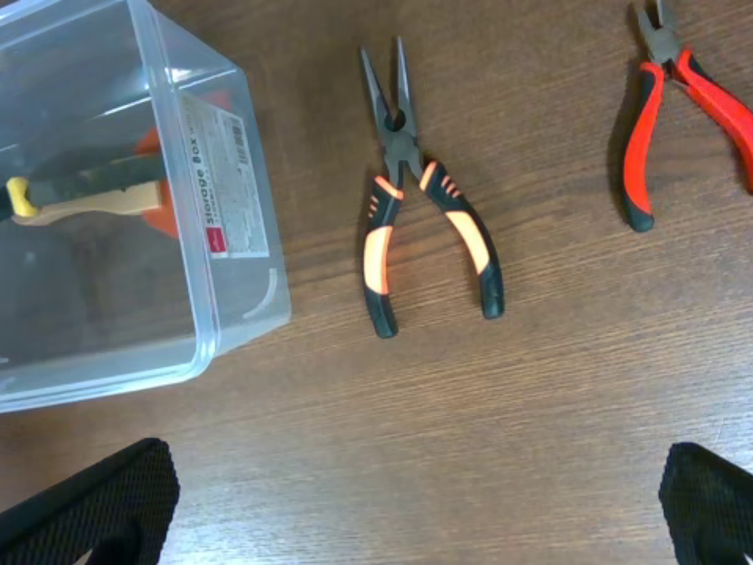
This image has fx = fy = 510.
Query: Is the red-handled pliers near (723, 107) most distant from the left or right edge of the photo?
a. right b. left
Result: b
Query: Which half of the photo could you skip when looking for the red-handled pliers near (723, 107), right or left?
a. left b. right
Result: a
